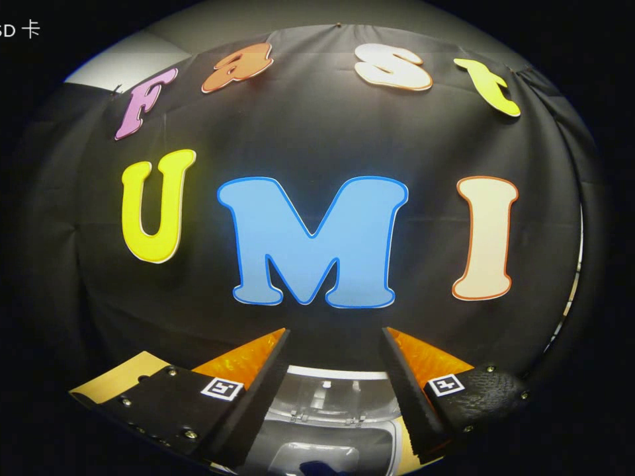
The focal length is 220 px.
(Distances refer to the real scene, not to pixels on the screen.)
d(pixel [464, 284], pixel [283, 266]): 370 mm
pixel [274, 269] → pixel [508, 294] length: 542 mm
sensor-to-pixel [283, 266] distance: 379 mm
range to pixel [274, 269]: 383 mm
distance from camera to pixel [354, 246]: 362 mm
